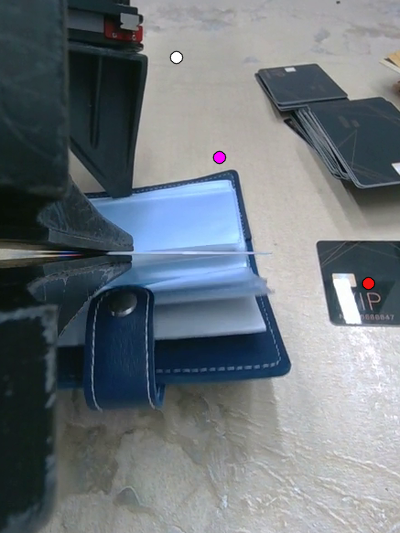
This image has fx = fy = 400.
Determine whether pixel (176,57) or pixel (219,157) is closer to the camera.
pixel (219,157)
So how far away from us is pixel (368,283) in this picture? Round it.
20 cm
